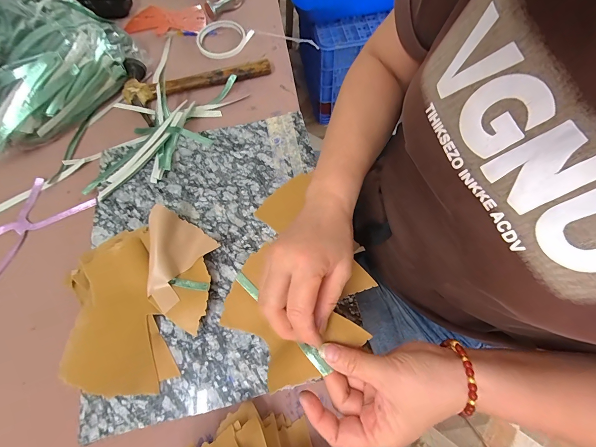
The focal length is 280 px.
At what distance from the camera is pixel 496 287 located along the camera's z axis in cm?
21.4

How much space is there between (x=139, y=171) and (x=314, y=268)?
0.311 metres

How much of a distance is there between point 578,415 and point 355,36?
115.5 cm

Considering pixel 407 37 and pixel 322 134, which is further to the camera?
pixel 322 134

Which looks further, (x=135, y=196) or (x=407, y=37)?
(x=135, y=196)

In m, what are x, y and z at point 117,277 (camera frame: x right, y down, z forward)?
(-0.203, 0.061, 0.318)

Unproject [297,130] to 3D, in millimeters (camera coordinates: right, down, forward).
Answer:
(0, -137, 414)

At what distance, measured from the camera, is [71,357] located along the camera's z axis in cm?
27.8

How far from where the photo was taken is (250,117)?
0.449 meters

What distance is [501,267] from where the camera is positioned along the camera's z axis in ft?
0.661

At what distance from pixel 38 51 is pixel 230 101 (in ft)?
0.828

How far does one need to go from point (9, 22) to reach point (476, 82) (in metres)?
0.559

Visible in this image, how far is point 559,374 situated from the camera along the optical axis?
22.2cm

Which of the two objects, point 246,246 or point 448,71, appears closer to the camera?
point 448,71

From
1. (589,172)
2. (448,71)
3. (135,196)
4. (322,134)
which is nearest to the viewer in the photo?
(589,172)

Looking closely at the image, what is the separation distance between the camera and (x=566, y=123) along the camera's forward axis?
0.544 ft

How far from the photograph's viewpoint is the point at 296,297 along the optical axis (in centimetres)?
21.4

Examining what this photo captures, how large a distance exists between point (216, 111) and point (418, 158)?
0.329 metres

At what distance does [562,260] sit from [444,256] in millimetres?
109

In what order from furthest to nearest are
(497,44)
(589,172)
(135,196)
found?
(135,196)
(497,44)
(589,172)

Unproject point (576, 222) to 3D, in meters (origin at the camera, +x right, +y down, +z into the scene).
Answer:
(0.159, -0.001, 0.161)

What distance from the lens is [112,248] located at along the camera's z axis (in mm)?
328

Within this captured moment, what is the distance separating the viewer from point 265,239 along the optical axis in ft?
1.135
